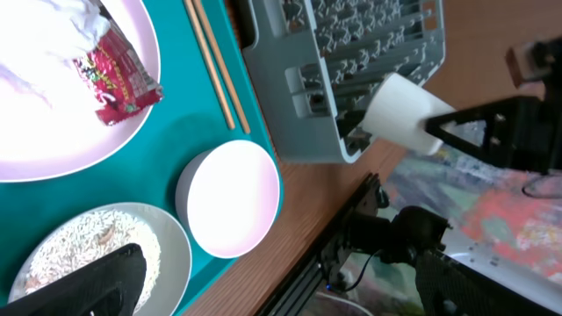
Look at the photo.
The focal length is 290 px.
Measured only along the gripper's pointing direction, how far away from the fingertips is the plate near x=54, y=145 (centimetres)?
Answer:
In the gripper's forward direction, the gap from the tips to the plate near x=54, y=145 measures 12.3 centimetres.
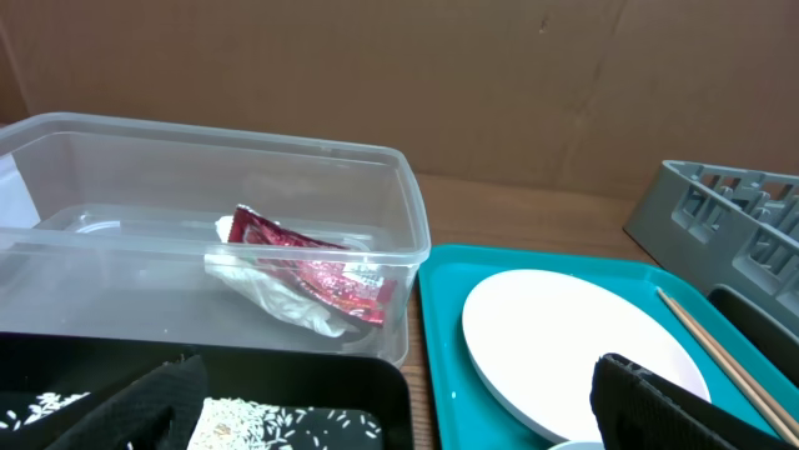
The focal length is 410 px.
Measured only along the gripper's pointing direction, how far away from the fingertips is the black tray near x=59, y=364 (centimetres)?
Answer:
In the gripper's forward direction, the gap from the tips to the black tray near x=59, y=364 measures 10.4 centimetres.
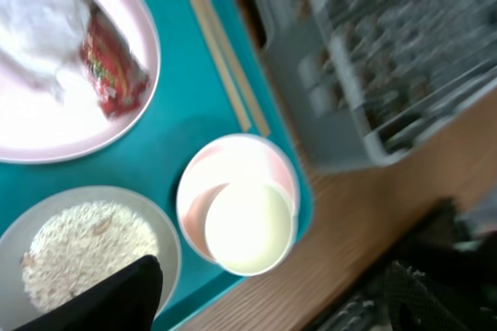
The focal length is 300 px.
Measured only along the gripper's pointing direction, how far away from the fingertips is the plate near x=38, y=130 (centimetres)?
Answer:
In the gripper's forward direction, the gap from the tips to the plate near x=38, y=130 measures 15.2 centimetres.
